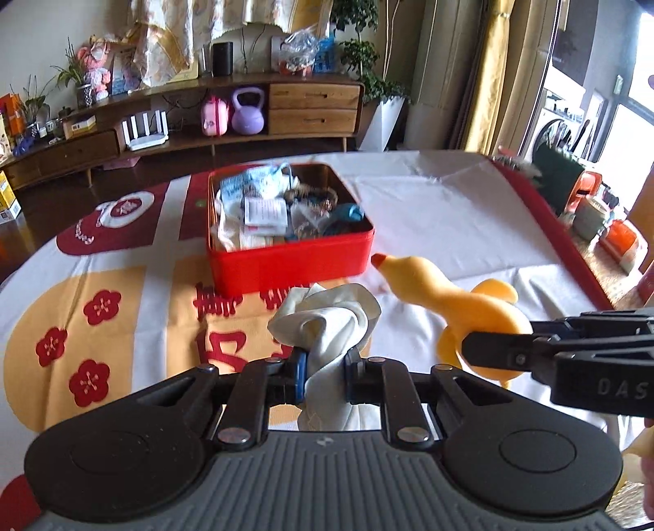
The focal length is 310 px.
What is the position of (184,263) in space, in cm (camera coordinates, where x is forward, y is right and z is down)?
(36.1, -17.7, -1.1)

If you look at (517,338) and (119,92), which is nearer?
(517,338)

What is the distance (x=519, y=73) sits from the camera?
1230 mm

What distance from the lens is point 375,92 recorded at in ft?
4.910

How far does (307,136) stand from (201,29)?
2.969ft

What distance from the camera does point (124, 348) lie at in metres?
0.264

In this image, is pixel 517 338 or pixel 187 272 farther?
pixel 187 272

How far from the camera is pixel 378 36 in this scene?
4.563ft

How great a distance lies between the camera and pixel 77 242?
36.8 cm

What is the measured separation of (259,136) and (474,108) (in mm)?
1244

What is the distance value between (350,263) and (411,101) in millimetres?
1802

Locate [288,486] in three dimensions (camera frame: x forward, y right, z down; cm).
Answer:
(4.5, -0.6, 3.8)

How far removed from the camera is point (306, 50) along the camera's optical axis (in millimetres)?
1348

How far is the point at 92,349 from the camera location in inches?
10.00

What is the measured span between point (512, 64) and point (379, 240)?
1739 millimetres

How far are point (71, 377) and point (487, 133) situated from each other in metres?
2.031

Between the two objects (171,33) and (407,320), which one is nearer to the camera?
(407,320)

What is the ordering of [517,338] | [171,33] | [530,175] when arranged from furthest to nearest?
[171,33]
[530,175]
[517,338]

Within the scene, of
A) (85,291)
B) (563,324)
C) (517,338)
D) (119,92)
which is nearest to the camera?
(517,338)

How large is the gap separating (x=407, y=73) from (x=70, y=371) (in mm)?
2105

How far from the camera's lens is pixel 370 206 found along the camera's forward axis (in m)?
0.488

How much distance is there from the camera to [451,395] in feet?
0.235

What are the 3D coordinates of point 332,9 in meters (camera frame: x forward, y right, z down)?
(1.239, 0.053, -1.465)
